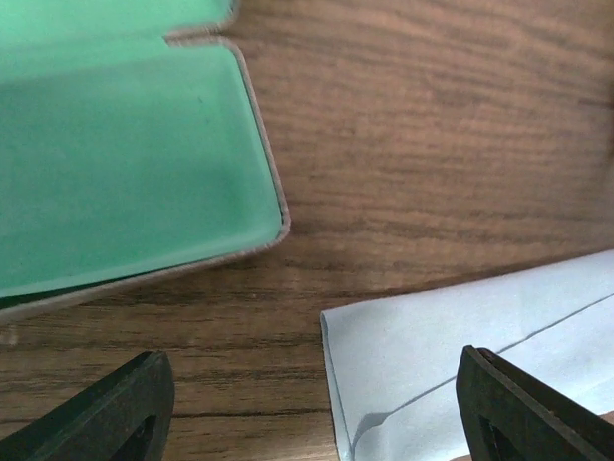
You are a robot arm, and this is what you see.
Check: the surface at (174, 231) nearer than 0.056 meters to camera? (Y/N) N.
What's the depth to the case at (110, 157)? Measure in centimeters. 12.1 centimeters.
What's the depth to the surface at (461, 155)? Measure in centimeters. 15.1 centimeters.
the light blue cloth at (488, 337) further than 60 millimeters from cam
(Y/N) Y.
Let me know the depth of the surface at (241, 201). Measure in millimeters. 126 millimeters.
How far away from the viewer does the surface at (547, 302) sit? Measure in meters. 0.147 meters.
